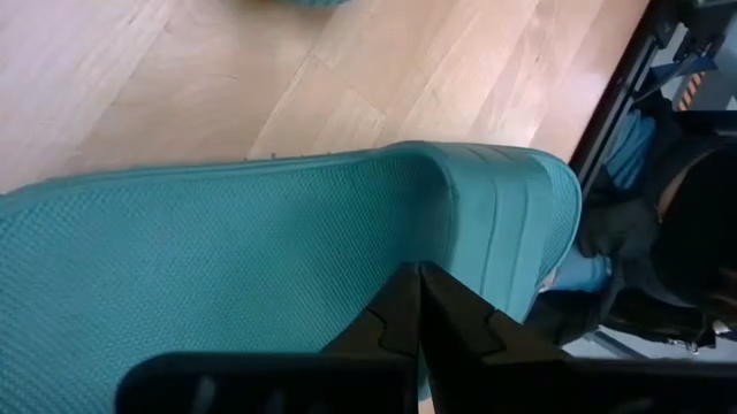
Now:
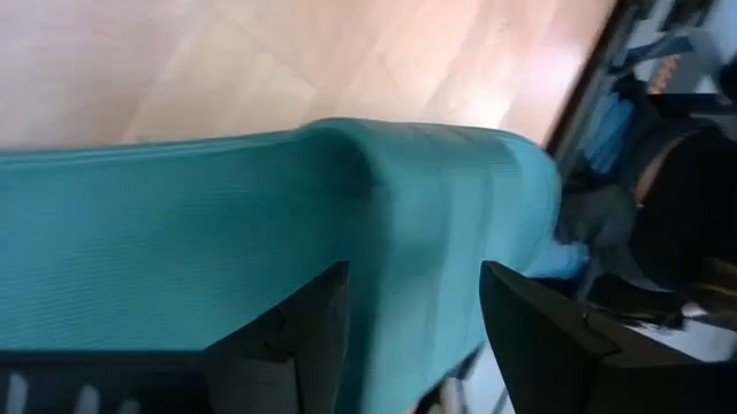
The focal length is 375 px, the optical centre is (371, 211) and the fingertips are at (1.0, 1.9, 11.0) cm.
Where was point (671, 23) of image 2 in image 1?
[685, 53]
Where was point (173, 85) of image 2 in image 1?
[283, 116]
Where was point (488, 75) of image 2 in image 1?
[521, 102]
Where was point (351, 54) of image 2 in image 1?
[413, 88]
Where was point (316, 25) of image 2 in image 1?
[387, 67]
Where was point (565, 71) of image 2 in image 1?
[589, 96]
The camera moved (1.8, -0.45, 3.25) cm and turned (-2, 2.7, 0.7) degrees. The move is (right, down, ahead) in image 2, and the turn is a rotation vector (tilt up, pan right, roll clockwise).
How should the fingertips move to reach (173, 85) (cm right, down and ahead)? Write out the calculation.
In image 1: (283, 116)
Lens distortion: small
Without the rotation = (283, 116) rotated by (2, -2.7, -0.7) degrees = (262, 102)
Parallax in x = 262 − 173 = 89 px
Pixels from centre = 262 − 371 = -109 px
Depth = (focal length × move right − pixels from centre × move ahead) ÷ parallax = (375 × 1.8 − (-109) × 3.25) ÷ 89 = (675 − (-354.25)) ÷ 89 = 1029.25 ÷ 89 = 11.6 cm
Right of the camera = (x − centre x) × depth ÷ focal length = (173 − 371) × 11.6 ÷ 375 = -6.1 cm
Down from the camera = (y − centre y) × depth ÷ focal length = (85 − 211) × 11.6 ÷ 375 = -3.9 cm
From the fingertips = (right, down, depth) − fingertips = (-6.1, -3.9, 11.6) − (1.0, 1.9, 11.0) = (-7.1, -5.8, 0.6) cm
Between the fingers? no
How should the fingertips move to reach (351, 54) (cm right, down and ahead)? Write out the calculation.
In image 1: (413, 88)
Lens distortion: small
Without the rotation = (413, 88) rotated by (2, -2.7, -0.7) degrees = (394, 73)
Parallax in x = 394 − 351 = 43 px
Pixels from centre = 394 − 371 = 23 px
Depth = (focal length × move right − pixels from centre × move ahead) ÷ parallax = (375 × 1.8 − 23 × 3.25) ÷ 43 = (675 − 74.75) ÷ 43 = 600.25 ÷ 43 = 14.0 cm
Right of the camera = (x − centre x) × depth ÷ focal length = (351 − 371) × 14.0 ÷ 375 = -0.7 cm
Down from the camera = (y − centre y) × depth ÷ focal length = (54 − 211) × 14.0 ÷ 375 = -5.9 cm
From the fingertips = (right, down, depth) − fingertips = (-0.7, -5.9, 14.0) − (1.0, 1.9, 11.0) = (-1.7, -7.8, 3.0) cm
Between the fingers? no
